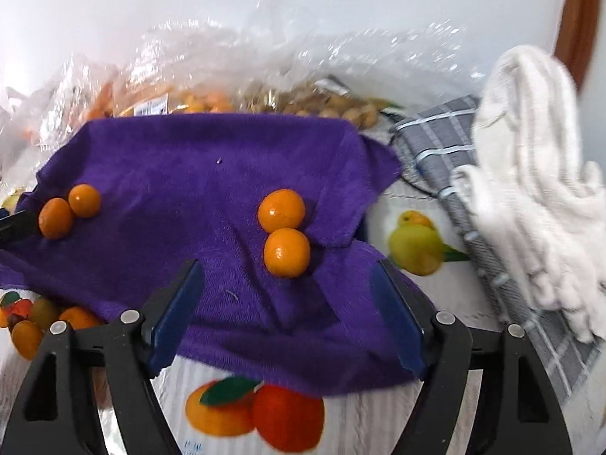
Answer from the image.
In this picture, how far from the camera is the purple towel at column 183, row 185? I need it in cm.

around 23.5 centimeters

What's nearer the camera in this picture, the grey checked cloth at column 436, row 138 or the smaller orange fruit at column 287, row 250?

the smaller orange fruit

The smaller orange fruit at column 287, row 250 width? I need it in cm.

around 2.9 centimeters

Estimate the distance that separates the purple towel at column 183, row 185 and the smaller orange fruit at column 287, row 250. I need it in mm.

around 127 millimeters

